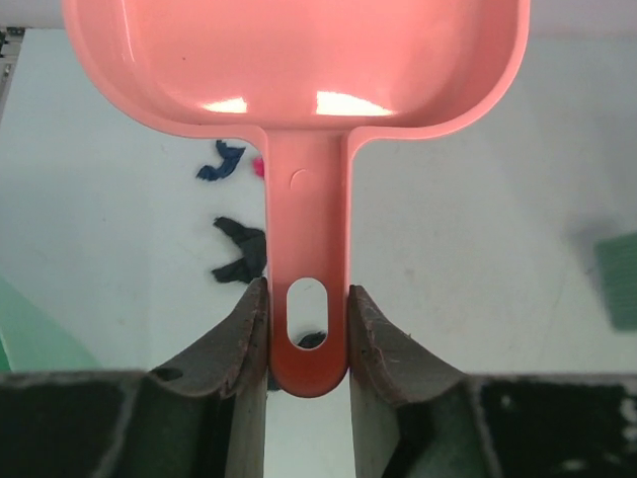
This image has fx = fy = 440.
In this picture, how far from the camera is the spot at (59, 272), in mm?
The depth is 478 mm.
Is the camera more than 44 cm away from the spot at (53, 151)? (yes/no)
Yes
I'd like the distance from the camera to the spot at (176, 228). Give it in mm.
It's 518 mm away.
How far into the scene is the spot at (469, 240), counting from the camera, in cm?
About 55.2 cm from the camera.
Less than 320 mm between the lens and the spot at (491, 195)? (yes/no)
No
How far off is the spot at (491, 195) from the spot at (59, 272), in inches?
Estimated: 21.3 in.
